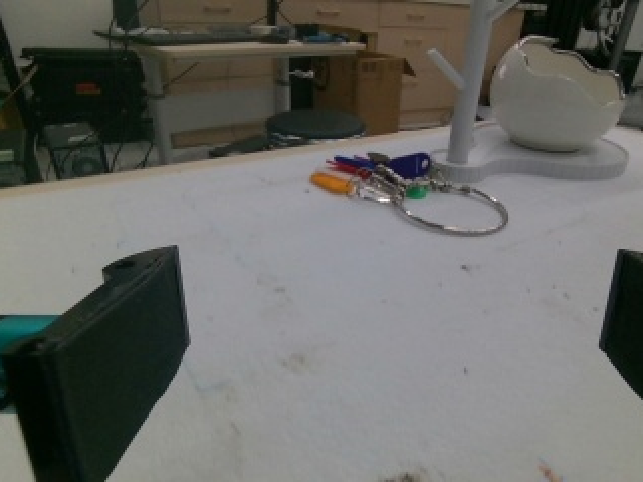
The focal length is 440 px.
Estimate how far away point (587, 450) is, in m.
0.154
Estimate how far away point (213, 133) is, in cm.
187.8
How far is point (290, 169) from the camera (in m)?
0.409
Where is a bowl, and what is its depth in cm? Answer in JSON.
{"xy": [557, 97], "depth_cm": 41.2}
